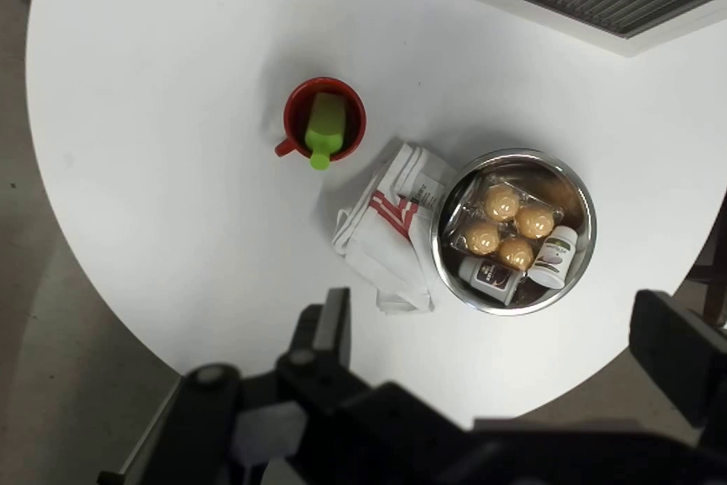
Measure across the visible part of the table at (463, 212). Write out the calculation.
True size ≈ 86.4 cm
Edges: (54, 212), (716, 212)
Apparent size = 716 − 54 = 662 px
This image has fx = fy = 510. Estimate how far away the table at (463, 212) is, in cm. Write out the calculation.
Depth = focal length × true size / apparent size = 510 × 86.4 / 662 = 66.6 cm
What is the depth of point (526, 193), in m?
0.63
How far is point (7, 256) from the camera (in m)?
1.30
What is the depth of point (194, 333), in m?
0.66
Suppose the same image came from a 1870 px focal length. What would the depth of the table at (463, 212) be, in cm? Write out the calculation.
Depth = focal length × true size / apparent size = 1870 × 86.4 / 662 = 244.1 cm
